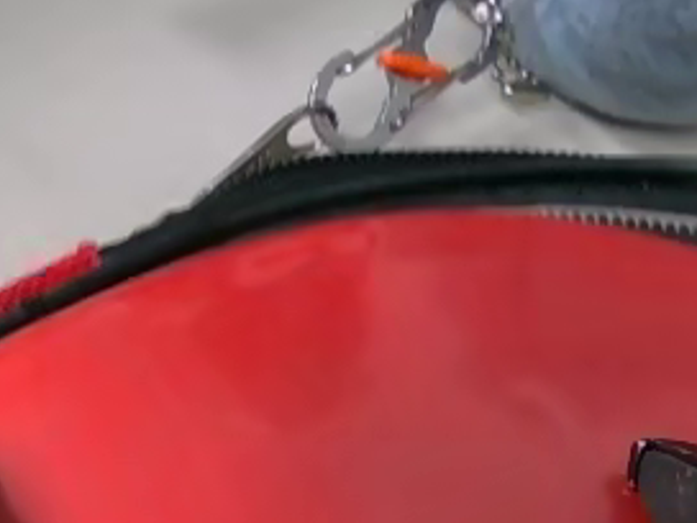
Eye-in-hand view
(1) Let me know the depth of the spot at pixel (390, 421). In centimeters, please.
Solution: I'd say 10.9 centimeters.
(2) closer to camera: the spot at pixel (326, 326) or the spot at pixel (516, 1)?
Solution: That would be the spot at pixel (326, 326).
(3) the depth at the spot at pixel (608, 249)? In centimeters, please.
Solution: That's 12.5 centimeters.
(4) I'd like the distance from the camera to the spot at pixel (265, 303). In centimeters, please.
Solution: 11.7 centimeters from the camera.
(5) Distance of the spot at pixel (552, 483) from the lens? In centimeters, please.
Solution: Its depth is about 10.7 centimeters.
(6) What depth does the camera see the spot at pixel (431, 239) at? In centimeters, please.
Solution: 12.4 centimeters or so.
